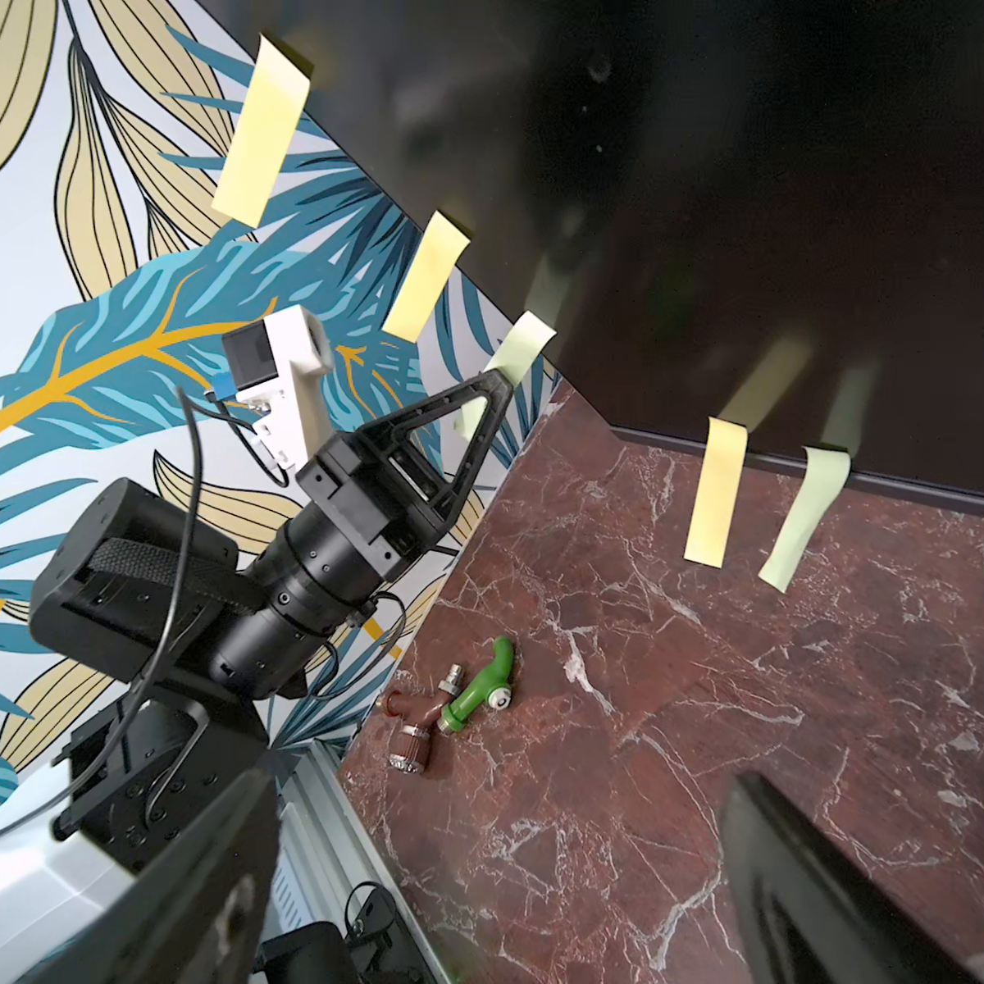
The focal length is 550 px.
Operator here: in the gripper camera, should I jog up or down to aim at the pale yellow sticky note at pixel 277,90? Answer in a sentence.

To line up on the pale yellow sticky note at pixel 277,90, the camera view shows the gripper should go up.

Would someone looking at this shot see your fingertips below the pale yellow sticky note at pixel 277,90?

Yes.

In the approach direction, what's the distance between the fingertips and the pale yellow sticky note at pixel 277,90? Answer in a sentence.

Along where the gripper points, the separation between its tips and the pale yellow sticky note at pixel 277,90 is 18.7 cm.

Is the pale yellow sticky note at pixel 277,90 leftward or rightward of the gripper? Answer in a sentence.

With respect to the fingers, the pale yellow sticky note at pixel 277,90 is located on the left.

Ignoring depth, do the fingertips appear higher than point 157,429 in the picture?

No.

